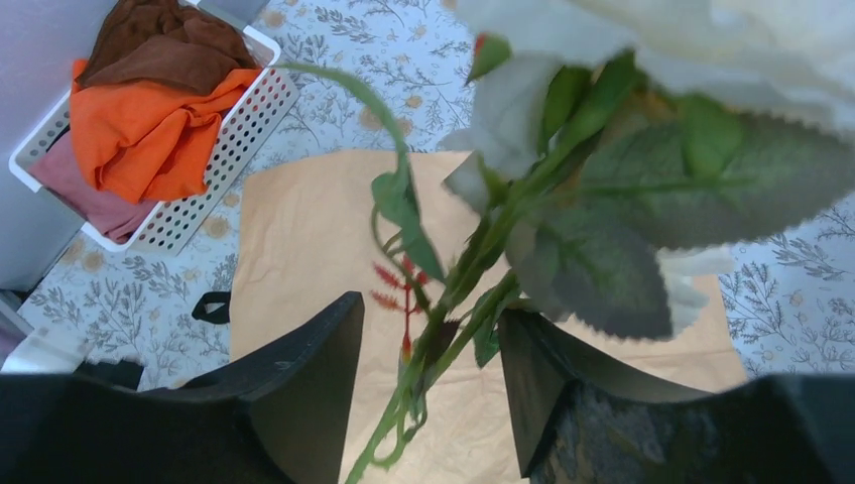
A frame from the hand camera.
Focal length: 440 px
Input: Please estimate the fingertips' distance from the bouquet at <657, 136>. Answer in mm. A rough figure will do. Answer in JSON.
Output: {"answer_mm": 88}
